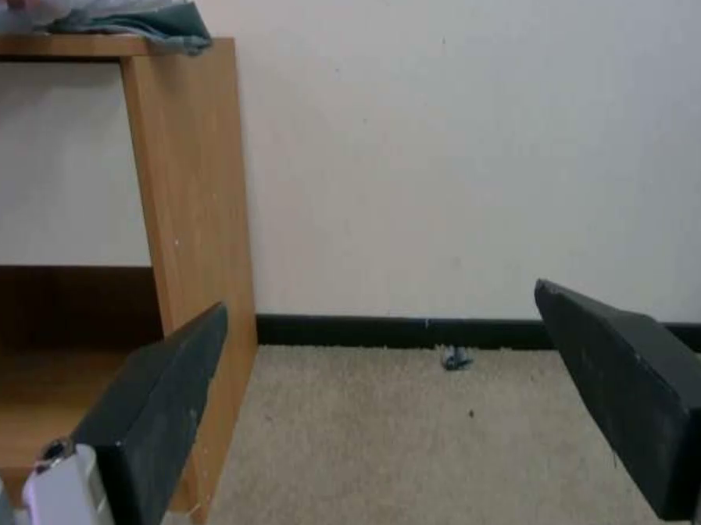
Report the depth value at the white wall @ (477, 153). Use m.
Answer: Close to 0.67 meters.
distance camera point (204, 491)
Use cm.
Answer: I'd estimate 51 centimeters.
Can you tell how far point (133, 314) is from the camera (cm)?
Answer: It's roughly 74 centimeters from the lens.
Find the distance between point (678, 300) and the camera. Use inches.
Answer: It's about 30 inches away.
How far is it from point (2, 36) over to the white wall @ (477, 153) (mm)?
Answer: ~627 millimeters
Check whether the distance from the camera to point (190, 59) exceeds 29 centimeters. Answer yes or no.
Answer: Yes
